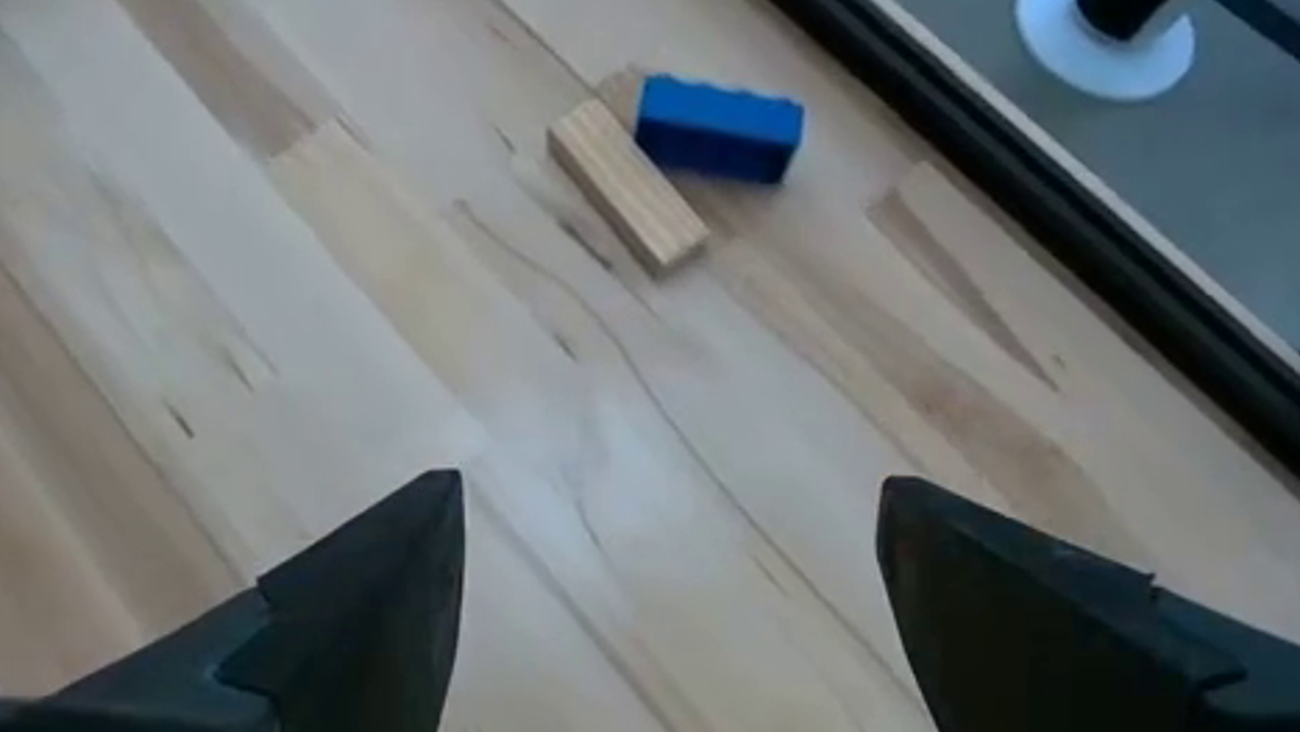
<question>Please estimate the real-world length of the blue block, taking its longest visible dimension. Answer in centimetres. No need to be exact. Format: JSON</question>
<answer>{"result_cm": 6}</answer>
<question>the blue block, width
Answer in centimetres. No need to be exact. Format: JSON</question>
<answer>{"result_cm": 3}</answer>
